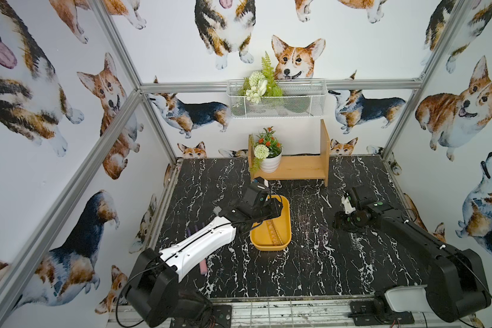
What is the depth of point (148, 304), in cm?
41.9
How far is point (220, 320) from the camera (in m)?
0.745
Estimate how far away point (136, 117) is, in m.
0.932
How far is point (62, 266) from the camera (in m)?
0.586
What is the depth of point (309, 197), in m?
1.078
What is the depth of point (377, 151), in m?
1.283
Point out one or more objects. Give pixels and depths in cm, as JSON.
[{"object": "white wire basket", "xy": [249, 98], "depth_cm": 84.8}, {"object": "potted flower plant", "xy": [267, 150], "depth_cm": 95.4}, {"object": "green fern white flowers", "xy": [258, 85], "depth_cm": 81.0}]
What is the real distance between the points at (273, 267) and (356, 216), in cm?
38.1
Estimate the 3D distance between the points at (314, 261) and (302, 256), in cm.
4.8
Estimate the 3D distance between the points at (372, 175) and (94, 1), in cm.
129.7
